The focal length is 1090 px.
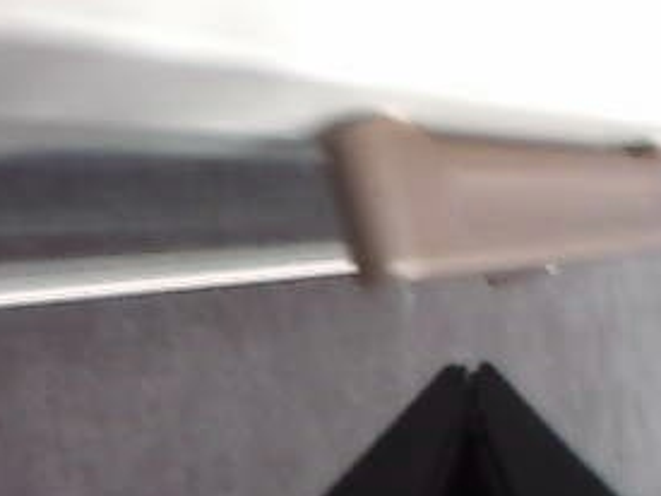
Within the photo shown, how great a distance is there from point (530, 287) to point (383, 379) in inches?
6.03

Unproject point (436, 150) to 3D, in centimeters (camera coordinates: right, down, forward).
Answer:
(1.8, -1.7, 18.6)

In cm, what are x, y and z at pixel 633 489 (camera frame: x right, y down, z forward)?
(17.6, 14.1, 63.1)

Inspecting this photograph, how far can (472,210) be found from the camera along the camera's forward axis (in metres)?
0.189

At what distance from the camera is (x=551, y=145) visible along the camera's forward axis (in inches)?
8.86

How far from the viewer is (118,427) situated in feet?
1.202

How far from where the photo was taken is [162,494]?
37.3 cm

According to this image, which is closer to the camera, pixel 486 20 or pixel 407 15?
pixel 407 15

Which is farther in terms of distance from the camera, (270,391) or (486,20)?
(270,391)

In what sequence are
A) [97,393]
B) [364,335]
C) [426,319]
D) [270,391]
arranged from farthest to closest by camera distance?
[426,319] > [364,335] > [270,391] > [97,393]

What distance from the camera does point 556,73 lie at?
8.08 inches

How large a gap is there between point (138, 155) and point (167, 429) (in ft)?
0.729

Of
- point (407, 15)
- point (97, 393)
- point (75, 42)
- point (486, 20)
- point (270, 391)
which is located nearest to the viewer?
point (75, 42)

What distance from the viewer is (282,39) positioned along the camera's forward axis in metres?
0.143

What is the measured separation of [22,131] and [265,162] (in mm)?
56

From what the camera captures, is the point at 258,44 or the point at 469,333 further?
the point at 469,333

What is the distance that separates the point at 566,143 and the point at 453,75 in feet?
0.209

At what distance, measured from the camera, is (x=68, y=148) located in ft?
0.525

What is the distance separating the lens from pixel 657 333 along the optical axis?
0.712m

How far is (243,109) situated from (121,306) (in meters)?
0.232

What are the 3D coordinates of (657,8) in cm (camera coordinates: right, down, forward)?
(8.0, -5.8, 25.7)

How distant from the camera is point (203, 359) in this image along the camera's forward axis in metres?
0.401

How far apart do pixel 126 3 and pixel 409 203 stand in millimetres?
66
